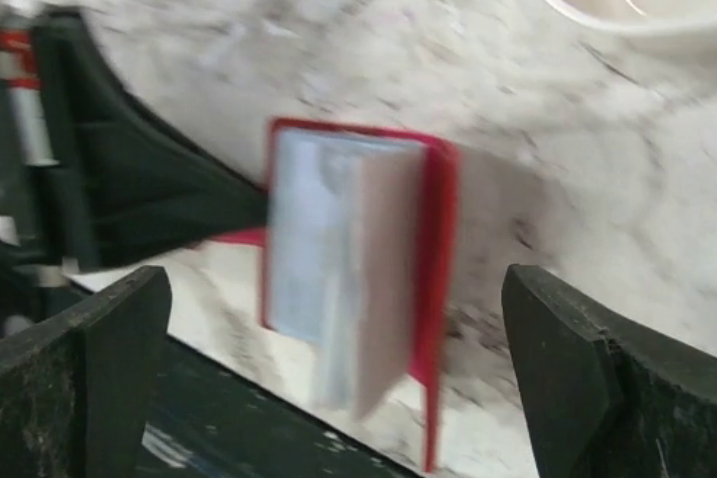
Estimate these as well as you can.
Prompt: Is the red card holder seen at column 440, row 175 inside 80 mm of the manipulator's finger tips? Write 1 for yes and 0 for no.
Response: 0

